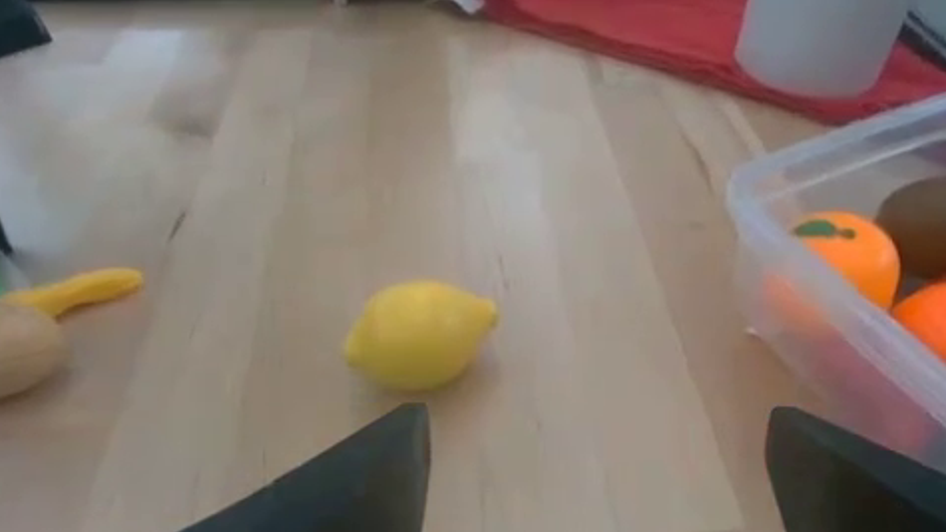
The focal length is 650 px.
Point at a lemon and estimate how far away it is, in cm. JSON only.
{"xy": [423, 327], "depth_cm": 24.6}
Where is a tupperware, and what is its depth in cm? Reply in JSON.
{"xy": [895, 395], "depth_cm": 22.3}
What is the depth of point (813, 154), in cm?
27.9
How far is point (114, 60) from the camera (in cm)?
44.8
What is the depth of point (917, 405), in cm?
21.4
